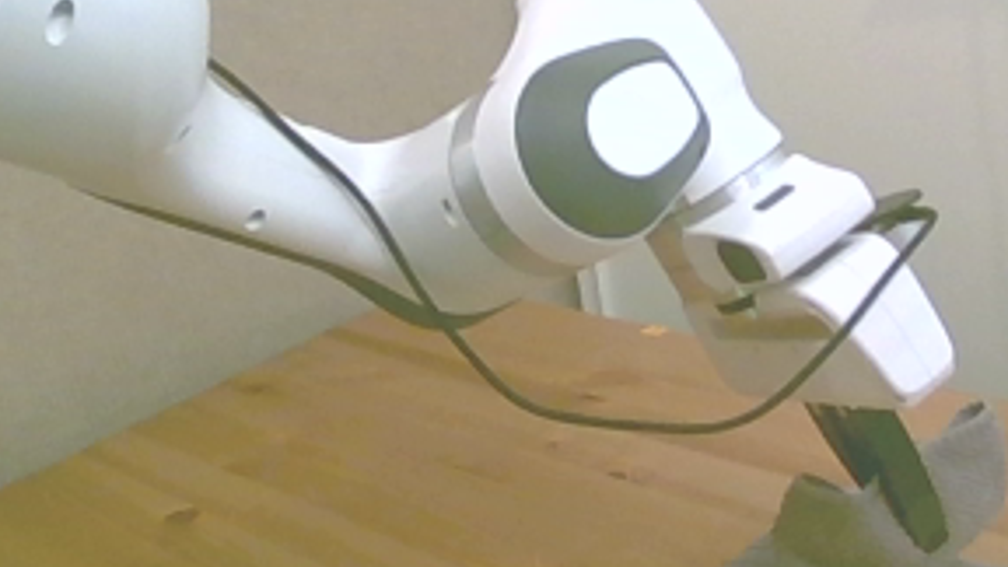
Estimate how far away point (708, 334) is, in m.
0.779
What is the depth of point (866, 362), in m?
0.629
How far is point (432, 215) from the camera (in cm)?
62.8
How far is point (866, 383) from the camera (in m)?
0.642
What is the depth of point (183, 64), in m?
0.490
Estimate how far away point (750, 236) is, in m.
0.637
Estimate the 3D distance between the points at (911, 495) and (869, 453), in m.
0.032
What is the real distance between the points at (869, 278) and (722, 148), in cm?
9.5
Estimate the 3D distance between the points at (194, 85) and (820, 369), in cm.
33.2
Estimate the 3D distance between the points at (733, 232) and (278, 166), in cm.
21.0
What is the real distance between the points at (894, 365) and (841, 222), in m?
0.068
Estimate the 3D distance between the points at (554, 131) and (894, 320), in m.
0.176
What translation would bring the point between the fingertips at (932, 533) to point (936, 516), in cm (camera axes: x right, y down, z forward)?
0.0, -1.1, -0.8
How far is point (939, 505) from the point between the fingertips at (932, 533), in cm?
1.8
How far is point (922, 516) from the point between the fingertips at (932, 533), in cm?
1.9
